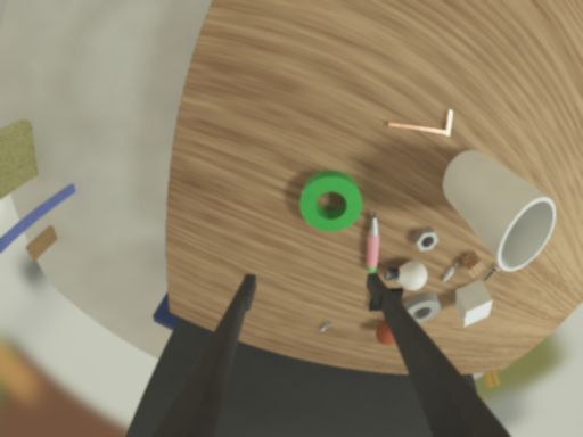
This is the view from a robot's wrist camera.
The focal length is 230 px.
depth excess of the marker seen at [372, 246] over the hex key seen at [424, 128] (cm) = 6.9
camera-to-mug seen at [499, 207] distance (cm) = 12.1
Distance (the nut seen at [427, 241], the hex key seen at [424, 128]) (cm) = 14.0
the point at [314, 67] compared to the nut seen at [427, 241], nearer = point at [314, 67]
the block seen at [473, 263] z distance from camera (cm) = 23.9
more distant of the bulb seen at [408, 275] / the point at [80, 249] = point at [80, 249]
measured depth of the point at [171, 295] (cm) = 39.0
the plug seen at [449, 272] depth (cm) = 26.8
